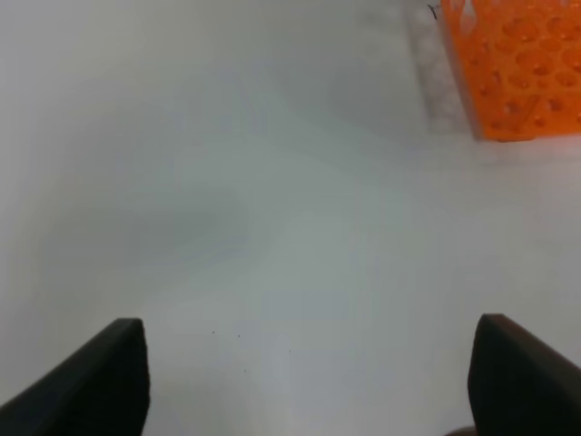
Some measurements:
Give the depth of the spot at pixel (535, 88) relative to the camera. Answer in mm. 405
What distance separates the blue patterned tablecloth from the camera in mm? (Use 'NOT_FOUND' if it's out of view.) NOT_FOUND
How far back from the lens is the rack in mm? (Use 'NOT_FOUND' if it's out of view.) 418
